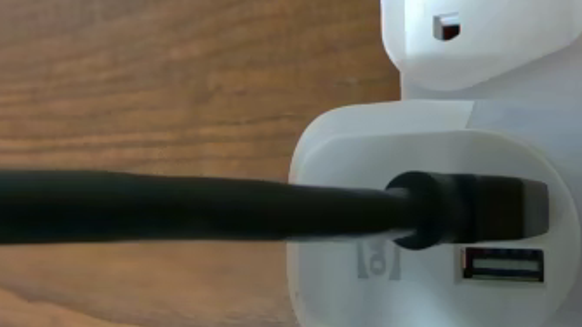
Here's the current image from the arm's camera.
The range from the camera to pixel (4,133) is 26 cm.
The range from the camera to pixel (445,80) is 13 cm.
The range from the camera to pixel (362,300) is 10 cm.
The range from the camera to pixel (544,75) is 12 cm.
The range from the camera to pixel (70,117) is 24 cm.
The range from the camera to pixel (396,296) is 10 cm.
